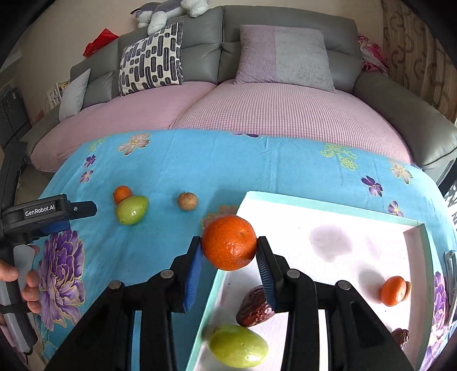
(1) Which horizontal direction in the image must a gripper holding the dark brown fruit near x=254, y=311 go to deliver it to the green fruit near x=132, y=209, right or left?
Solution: left
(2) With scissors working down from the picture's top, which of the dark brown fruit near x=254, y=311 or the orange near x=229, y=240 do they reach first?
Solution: the orange
